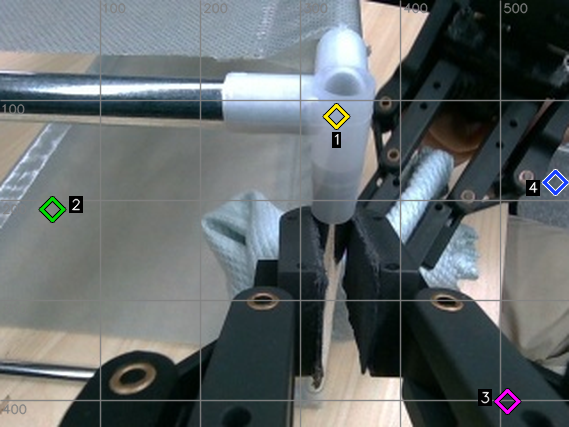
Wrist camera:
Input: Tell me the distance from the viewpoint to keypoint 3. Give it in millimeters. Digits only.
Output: 48
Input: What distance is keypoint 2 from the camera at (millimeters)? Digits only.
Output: 320
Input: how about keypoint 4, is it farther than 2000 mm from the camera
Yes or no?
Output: no
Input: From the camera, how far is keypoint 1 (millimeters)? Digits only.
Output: 67
